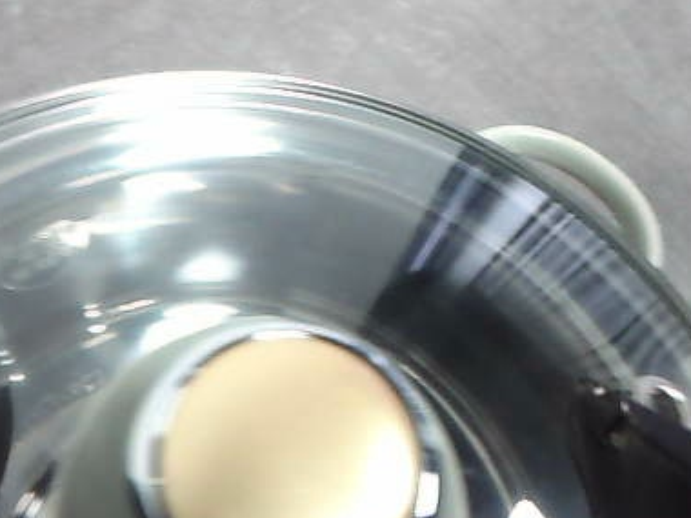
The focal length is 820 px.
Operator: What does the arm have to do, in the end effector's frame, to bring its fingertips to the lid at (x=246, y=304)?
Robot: Left: 1.4 centimeters; down: 3.2 centimeters; forward: 10.9 centimeters
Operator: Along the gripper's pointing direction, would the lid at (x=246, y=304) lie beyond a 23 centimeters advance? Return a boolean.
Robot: False
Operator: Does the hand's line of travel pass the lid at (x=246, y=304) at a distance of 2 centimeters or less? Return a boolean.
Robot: False
